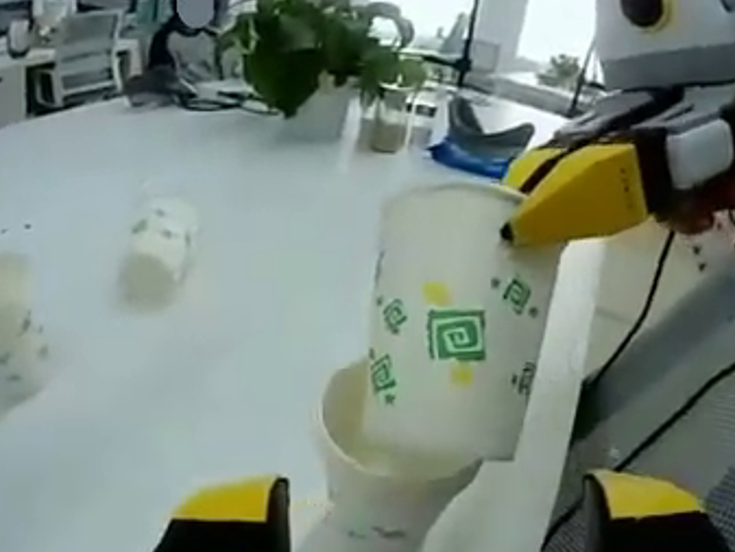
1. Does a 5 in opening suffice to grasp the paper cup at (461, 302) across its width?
Yes
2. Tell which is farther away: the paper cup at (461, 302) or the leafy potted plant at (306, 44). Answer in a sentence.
Of the paper cup at (461, 302) and the leafy potted plant at (306, 44), the camera is farther from the leafy potted plant.
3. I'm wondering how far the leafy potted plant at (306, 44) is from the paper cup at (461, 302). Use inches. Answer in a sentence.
Measured point to point, the paper cup at (461, 302) and the leafy potted plant at (306, 44) are 27.3 in apart.
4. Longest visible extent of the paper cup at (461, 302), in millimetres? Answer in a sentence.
The object referred to as the paper cup at (461, 302) is roughly 86 mm long.
